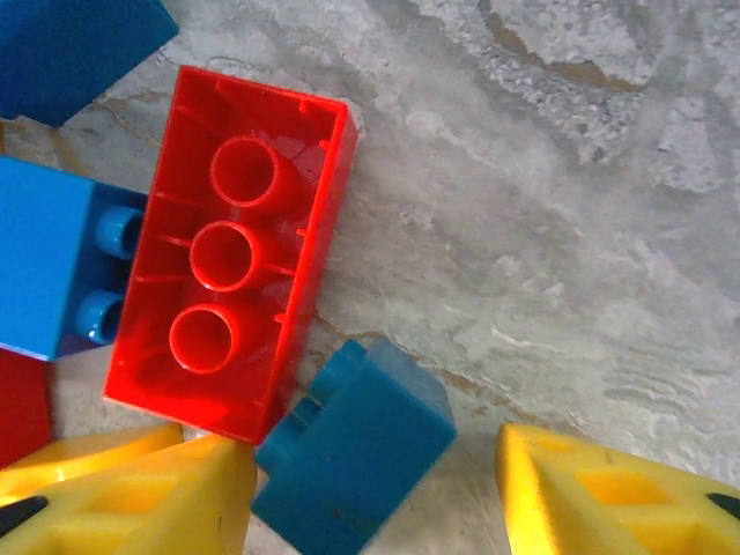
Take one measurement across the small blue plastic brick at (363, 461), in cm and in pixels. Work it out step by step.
Actual size ≈ 2.5 cm
Opposite edges: (296, 405), (405, 496)
Size in the image = sqrt((405 - 296)^2 + (496 - 405)^2) = 142 px
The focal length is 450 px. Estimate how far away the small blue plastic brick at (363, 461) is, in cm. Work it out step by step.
Depth = focal length * actual size / size in the image = 450 * 2.5 / 142 = 7.9 cm
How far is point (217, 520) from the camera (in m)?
0.07
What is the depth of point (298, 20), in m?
0.10
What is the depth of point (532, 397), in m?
0.10
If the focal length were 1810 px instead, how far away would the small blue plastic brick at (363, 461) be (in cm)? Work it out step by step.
Depth = focal length * actual size / size in the image = 1810 * 2.5 / 142 = 31.9 cm
